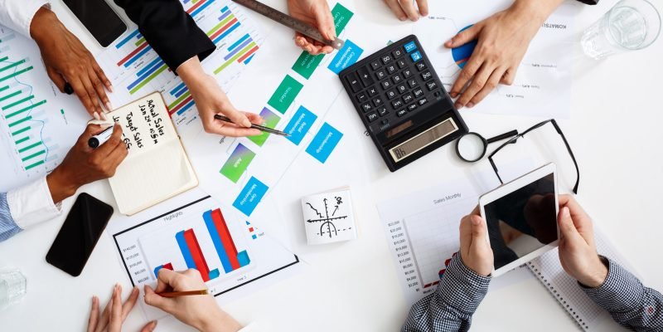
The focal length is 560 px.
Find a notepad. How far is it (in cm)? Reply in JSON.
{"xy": [149, 157], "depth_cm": 99.1}
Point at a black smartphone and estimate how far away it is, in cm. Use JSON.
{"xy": [79, 234], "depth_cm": 99.6}
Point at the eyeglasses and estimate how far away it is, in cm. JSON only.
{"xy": [526, 132], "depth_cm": 97.0}
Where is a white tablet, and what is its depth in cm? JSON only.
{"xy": [522, 218], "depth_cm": 88.9}
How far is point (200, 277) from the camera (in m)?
0.982
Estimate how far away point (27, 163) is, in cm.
100.5
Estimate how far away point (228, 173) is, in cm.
99.1
